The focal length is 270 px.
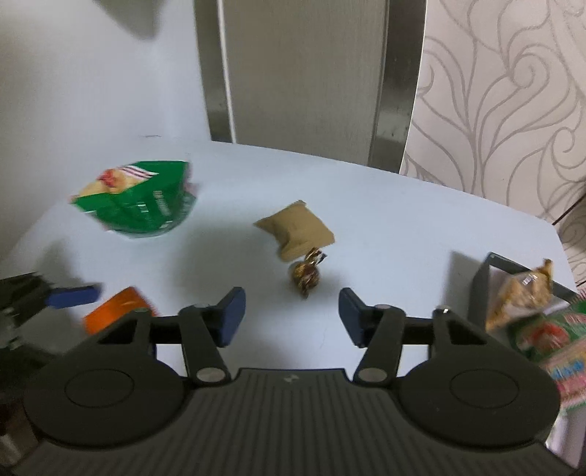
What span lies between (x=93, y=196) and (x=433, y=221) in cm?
36.2

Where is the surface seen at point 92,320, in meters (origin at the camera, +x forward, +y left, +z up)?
(0.185, 0.174, -0.078)

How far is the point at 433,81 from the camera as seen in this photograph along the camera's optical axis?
0.354 m

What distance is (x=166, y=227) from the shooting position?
10.51 inches

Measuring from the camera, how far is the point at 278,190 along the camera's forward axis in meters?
0.340

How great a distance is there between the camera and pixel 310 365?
0.609 ft

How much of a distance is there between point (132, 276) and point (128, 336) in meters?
0.201

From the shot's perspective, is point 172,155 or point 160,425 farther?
point 172,155

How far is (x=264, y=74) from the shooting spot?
417 mm

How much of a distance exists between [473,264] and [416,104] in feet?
0.952

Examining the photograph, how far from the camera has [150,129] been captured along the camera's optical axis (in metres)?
0.597

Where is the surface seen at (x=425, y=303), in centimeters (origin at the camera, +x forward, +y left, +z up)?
(22.0, -12.1, -6.5)

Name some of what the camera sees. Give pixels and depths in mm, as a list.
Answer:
- bin [484, 289]: 186 mm

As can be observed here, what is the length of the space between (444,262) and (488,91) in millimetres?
313

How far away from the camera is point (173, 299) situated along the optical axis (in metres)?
0.227

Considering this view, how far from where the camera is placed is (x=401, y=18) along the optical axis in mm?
268

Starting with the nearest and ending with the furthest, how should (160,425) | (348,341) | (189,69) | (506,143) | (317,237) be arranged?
(160,425) → (348,341) → (317,237) → (506,143) → (189,69)

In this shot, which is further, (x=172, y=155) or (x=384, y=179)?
(x=172, y=155)
